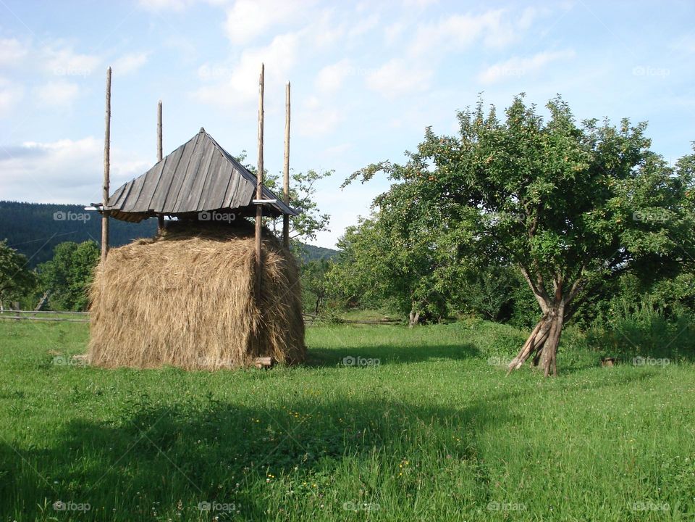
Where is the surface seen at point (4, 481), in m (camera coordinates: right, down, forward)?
(-3.12, 2.00, 5.05)

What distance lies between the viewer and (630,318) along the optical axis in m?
21.5

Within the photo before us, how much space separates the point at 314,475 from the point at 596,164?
10222 millimetres

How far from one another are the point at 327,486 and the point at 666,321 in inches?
736

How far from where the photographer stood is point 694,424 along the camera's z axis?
763 cm

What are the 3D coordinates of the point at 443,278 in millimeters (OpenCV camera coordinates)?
(4838, 895, 28000)

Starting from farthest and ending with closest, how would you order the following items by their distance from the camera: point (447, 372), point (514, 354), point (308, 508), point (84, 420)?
point (514, 354)
point (447, 372)
point (84, 420)
point (308, 508)

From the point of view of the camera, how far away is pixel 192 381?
10.7m

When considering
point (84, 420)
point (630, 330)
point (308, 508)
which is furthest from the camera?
point (630, 330)

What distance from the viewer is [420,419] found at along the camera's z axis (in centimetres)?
748

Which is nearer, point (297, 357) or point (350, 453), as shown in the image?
point (350, 453)

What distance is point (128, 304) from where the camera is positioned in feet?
43.5

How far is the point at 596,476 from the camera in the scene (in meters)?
5.62

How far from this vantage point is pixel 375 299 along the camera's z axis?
38.5 meters

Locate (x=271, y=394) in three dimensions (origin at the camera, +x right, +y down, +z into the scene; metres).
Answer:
(-1.26, 2.20, 9.15)

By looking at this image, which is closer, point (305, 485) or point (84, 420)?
point (305, 485)

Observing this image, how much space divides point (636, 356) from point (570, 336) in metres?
4.72

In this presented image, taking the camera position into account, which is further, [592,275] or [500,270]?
[500,270]

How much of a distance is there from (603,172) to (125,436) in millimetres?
11576

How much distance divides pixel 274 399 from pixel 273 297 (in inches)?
199

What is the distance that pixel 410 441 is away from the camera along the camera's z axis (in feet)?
20.8

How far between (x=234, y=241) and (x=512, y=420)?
8.36m

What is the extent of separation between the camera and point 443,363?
1427cm
